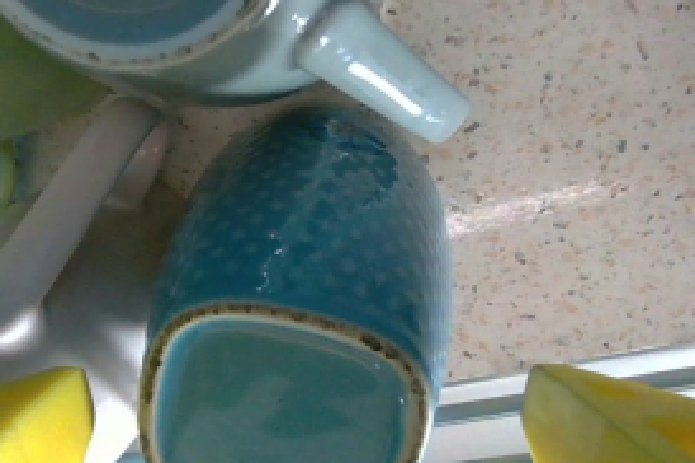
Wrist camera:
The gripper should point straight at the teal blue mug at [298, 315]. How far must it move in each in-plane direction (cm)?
Left 0.2 centimetres, up 2.0 centimetres.

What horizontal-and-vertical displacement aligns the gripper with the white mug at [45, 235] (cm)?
Left 5.9 centimetres, up 1.3 centimetres.

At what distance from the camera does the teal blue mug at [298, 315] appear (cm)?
8.1 centimetres.

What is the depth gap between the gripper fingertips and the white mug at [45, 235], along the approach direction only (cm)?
3.3 centimetres.

